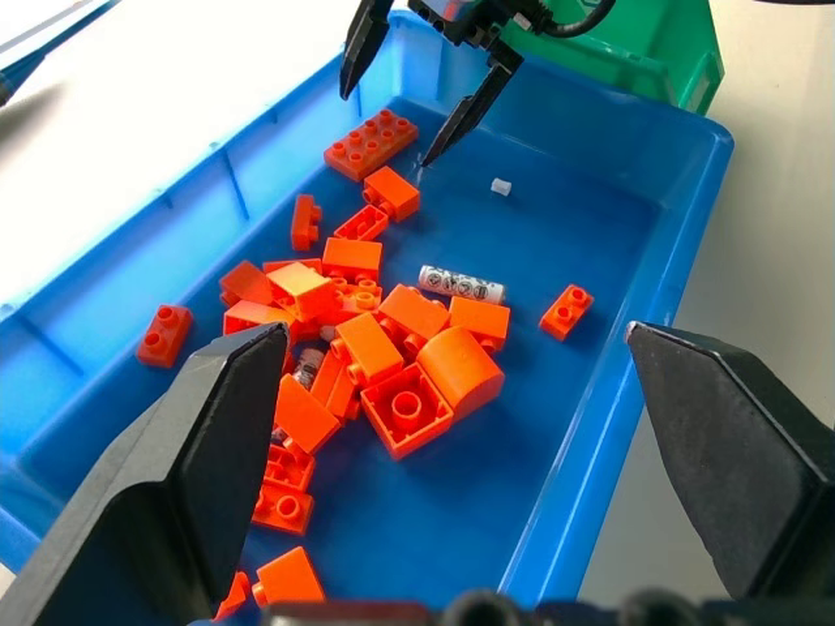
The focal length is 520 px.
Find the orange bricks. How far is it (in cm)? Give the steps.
Location: (393, 352)
Edges: (347, 322), (383, 378)
Size in the image = √((383 − 347)² + (378 − 322)²) = 67 px
Physical size ≈ 3.0 cm
Depth = focal length × physical size / size in the image = 520 × 3.0 / 67 = 23.3 cm
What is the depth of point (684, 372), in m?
0.08
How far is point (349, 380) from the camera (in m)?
0.22
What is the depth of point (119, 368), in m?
0.23
